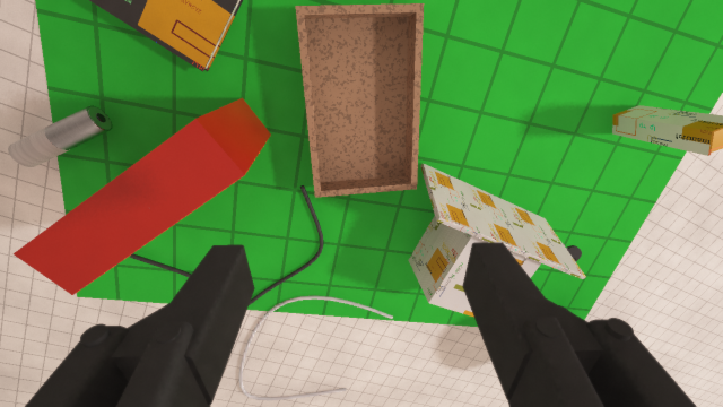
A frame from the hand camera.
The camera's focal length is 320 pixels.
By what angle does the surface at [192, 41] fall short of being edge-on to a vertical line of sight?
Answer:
90°
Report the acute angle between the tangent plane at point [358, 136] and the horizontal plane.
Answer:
0°
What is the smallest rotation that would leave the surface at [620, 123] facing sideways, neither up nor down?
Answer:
0°
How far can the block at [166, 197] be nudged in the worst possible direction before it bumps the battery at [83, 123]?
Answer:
3.7 centimetres
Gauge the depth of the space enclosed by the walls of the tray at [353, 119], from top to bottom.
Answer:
2.3 centimetres
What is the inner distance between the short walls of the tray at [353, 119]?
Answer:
13.4 centimetres
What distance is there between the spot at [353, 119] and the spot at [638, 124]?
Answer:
26.4 centimetres
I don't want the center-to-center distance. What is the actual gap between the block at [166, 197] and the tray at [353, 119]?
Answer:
3.4 centimetres
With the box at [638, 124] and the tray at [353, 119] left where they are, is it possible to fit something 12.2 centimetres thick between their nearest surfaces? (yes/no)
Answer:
yes
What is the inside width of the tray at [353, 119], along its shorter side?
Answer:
8.2 centimetres
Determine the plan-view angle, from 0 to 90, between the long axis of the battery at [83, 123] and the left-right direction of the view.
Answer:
23°
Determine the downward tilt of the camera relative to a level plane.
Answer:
65°
